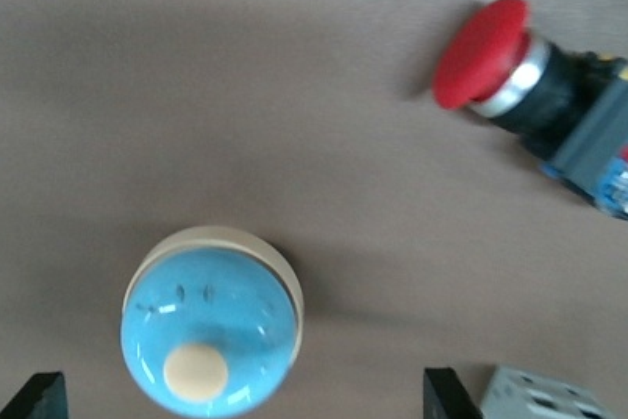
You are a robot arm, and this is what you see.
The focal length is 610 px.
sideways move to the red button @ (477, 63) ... Right by 6.5cm.
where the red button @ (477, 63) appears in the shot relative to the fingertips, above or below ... Above.
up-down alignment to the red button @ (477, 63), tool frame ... Up by 8.6cm.
